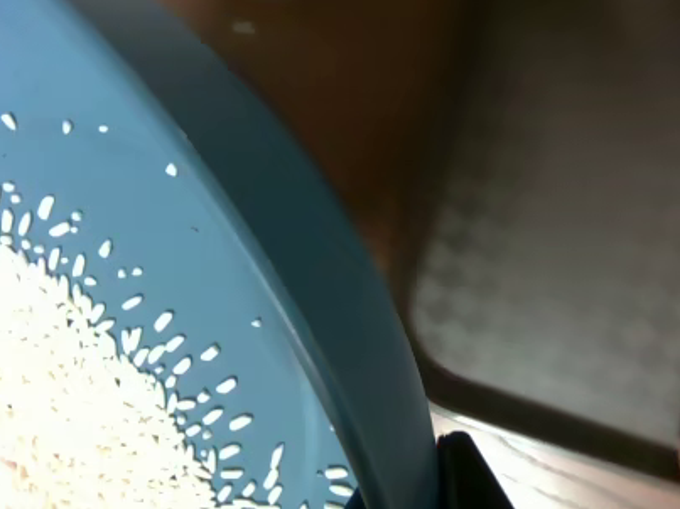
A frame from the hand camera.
Q: What distance is there between the surface at x=518, y=189 and the surface at x=412, y=42 (millimeters)? Answer in JSON.
A: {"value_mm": 83}
Q: Where along the depth axis is the surface at x=582, y=225, counting from the camera (millimeters)? Answer in JSON.
A: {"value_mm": 233}
Q: distance camera the surface at x=375, y=101
(in millimeters) Answer in JSON.
A: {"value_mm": 260}
Q: How far does the surface at x=444, y=508 lie from the point of view of this shot (millimeters)? Answer in JSON.
A: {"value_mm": 66}
Q: How far away from the viewer does the surface at x=500, y=137 sit (millimeters)? Answer in JSON.
A: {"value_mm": 242}
Q: is the camera less than 440 mm away from the surface at x=412, y=42
Answer in JSON.
A: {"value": true}
Q: What's the z-distance of the surface at x=377, y=32 from the camera (millimeters)? Answer in JSON.
A: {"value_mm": 257}
Q: How far does the camera sit from the surface at x=518, y=189 (millimeters)? Answer in JSON.
A: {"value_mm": 241}
